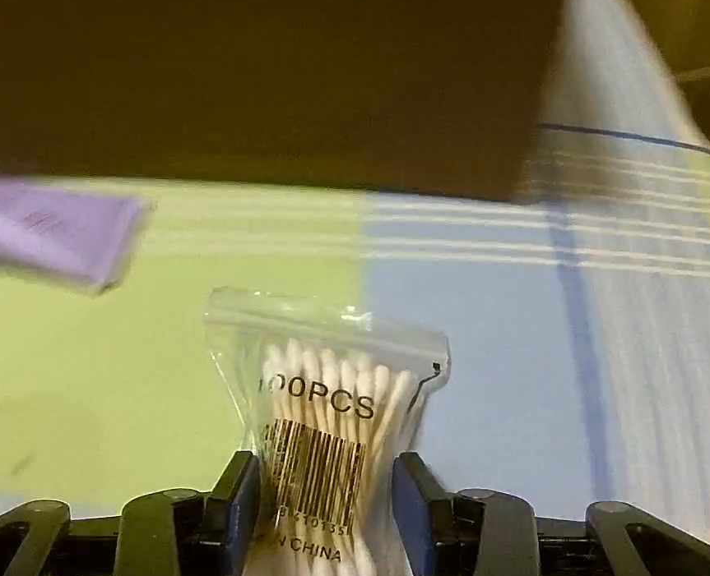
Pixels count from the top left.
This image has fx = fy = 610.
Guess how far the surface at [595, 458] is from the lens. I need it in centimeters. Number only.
17.3
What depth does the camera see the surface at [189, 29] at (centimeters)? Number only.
17.9
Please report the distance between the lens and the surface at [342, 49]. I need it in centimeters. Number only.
18.2
